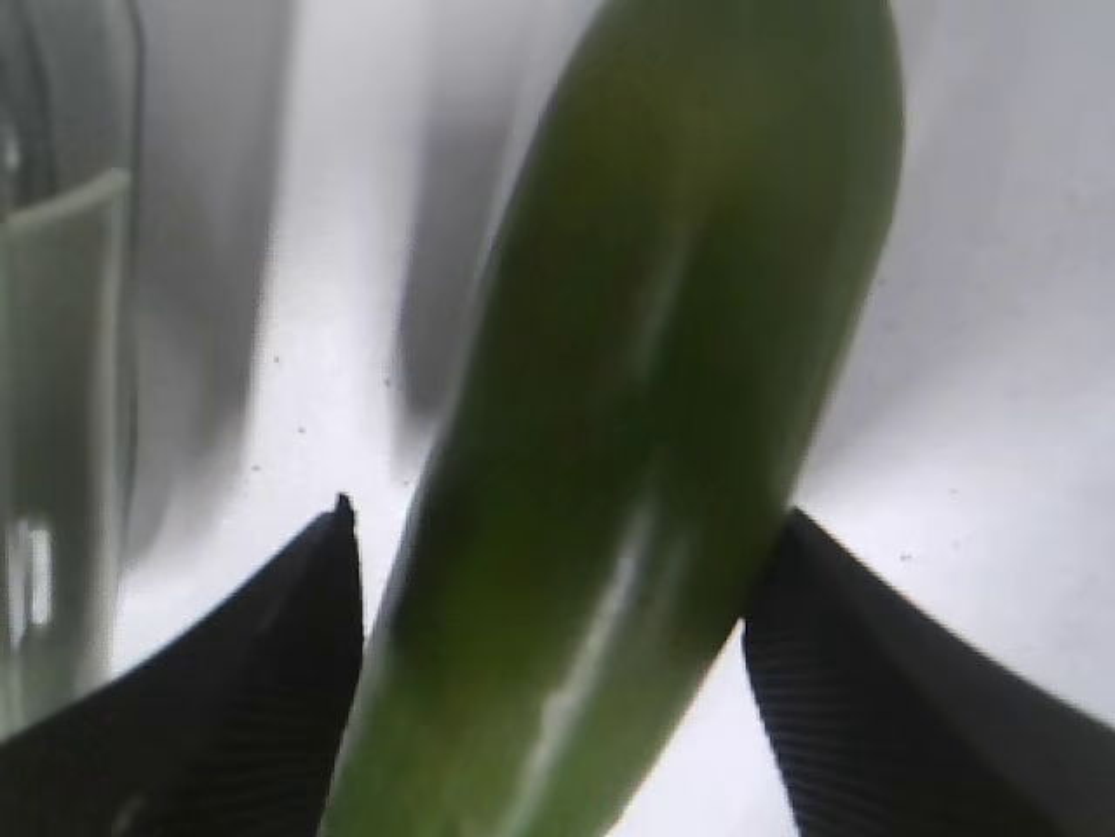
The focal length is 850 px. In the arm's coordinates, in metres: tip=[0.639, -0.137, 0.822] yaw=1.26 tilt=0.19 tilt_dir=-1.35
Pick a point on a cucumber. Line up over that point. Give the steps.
Cucumber: pixel (662, 349)
Spot straight below the gripper: (553, 566)
Offset right in the image ≈ 0.013 m
Offset up in the image ≈ 0.039 m
Image right, in the arm's axes = (cos(yaw), sin(yaw)) = (cos(1.26), sin(1.26)) = (0.306, 0.952)
Image up, in the arm's axes = (-sin(yaw), cos(yaw)) = (-0.952, 0.306)
Move = offset right · image right + offset up · image up = 0.013 · (0.306, 0.952) + 0.039 · (-0.952, 0.306) = (-0.033, 0.024) m
New position = tip + move = (0.639, -0.137) + (-0.033, 0.024) = (0.606, -0.113) m
Distance to move = √((-0.033)² + 0.024²) = 0.041 m
Already lined up (within 0.02 m)? 0.041 ≥ 0.02, so no
